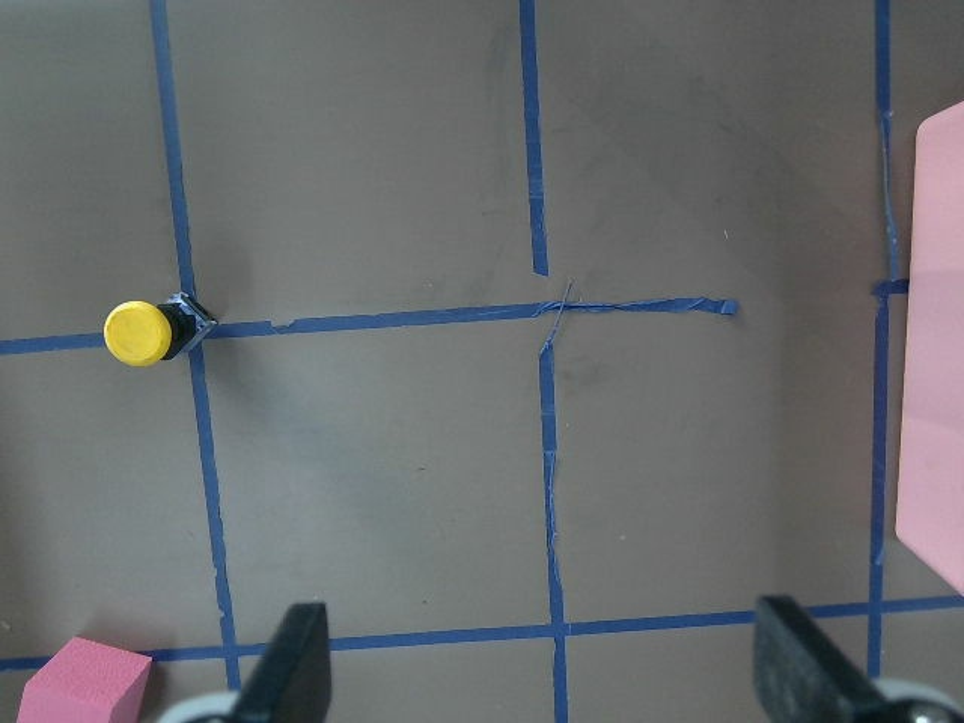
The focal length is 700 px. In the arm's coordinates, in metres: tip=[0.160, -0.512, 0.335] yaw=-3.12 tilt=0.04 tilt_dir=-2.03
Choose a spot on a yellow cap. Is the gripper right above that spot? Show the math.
Yellow cap: at (136, 327)
Spot straight below the gripper: (499, 412)
Gap right in the picture ≈ -0.211 m
Gap up in the picture ≈ 0.066 m
Picture right, in the arm's axes = (cos(yaw), sin(yaw)) = (cos(-3.12), sin(-3.12)) = (-1.000, -0.022)
Picture up, in the arm's axes = (-sin(yaw), cos(yaw)) = (0.022, -1.000)
Move = gap right · picture right + gap up · picture up = -0.211 · (-1.000, -0.022) + 0.066 · (0.022, -1.000) = (0.212, -0.061) m
New position = tip + move = (0.160, -0.512) + (0.212, -0.061) = (0.372, -0.573) m
Length of the move = √(0.212² + (-0.061)²) = 0.221 m
Lined up (within 0.02 m)? 0.221 ≥ 0.02, so no
